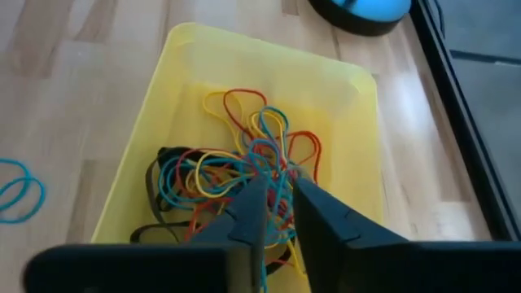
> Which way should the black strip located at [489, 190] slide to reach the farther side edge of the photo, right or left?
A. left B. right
A.
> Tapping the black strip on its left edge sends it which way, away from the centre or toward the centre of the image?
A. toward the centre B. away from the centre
B.
